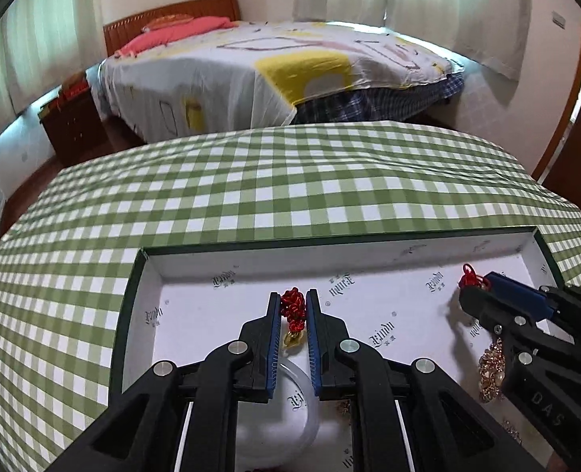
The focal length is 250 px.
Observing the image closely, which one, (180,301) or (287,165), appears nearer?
(180,301)

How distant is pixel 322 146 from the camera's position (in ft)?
0.94

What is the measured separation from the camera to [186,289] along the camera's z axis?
153 mm

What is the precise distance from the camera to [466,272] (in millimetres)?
129

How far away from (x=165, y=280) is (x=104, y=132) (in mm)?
1966

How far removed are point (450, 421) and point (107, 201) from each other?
31.1 cm

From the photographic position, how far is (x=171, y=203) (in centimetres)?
20.8

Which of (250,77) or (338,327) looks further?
(250,77)

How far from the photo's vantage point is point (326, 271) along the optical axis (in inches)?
6.20

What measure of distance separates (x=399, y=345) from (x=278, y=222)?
4.91 inches

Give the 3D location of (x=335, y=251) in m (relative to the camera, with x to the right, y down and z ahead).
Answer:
(0.027, 0.009, 0.144)

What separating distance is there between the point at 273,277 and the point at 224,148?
0.600 ft

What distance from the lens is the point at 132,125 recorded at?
973 millimetres

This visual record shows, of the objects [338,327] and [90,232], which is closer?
[338,327]

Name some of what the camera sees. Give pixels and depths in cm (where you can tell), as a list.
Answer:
- white jade bangle (291,435)
- red knotted charm (293,310): 11.6 cm
- white-lined jewelry tray (195,260): 14.2 cm
- bed (275,63): 31.0 cm

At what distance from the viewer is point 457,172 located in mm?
264

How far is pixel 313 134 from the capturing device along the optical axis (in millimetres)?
299

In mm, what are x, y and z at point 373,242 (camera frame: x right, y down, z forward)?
(49, 4, 141)
